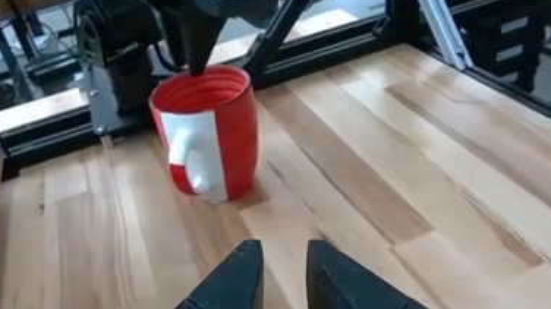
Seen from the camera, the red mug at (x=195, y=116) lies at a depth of 37 centimeters.
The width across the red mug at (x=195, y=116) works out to 8 centimeters.
